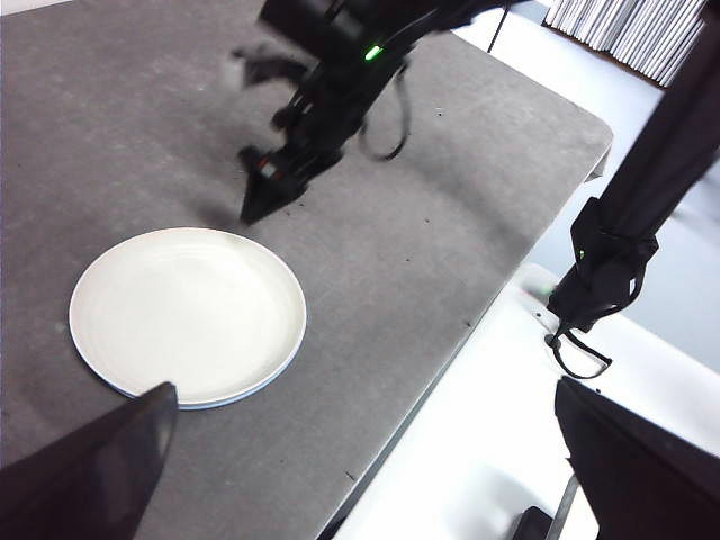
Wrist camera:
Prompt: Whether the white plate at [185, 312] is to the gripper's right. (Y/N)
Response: N

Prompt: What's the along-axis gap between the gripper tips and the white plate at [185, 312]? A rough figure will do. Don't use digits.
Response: thirty-five centimetres

